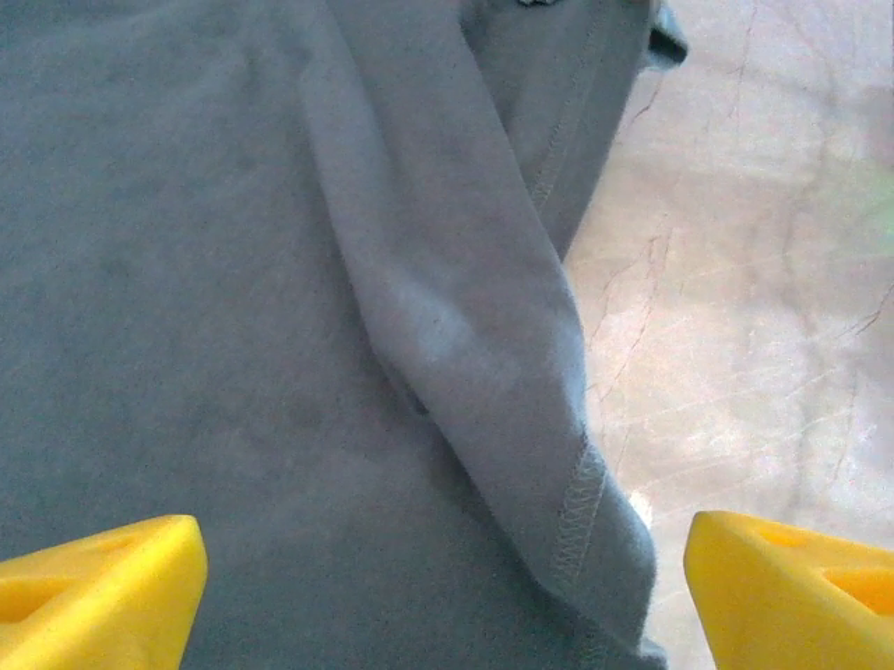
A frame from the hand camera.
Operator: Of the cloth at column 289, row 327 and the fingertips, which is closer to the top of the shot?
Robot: the cloth at column 289, row 327
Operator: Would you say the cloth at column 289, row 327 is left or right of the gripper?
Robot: left
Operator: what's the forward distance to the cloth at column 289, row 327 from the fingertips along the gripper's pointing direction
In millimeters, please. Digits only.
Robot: 82
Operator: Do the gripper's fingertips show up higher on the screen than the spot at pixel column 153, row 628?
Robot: yes
